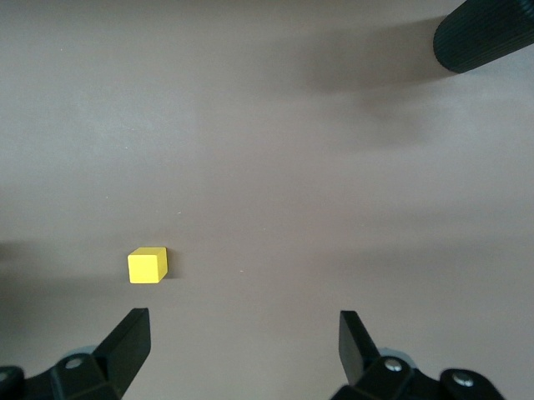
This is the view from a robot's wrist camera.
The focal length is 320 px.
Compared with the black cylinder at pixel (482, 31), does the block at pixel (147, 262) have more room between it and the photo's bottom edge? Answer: no
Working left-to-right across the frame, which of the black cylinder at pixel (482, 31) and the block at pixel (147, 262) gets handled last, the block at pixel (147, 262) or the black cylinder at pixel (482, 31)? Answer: the black cylinder
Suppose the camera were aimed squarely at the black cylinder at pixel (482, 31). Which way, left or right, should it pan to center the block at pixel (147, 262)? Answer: left
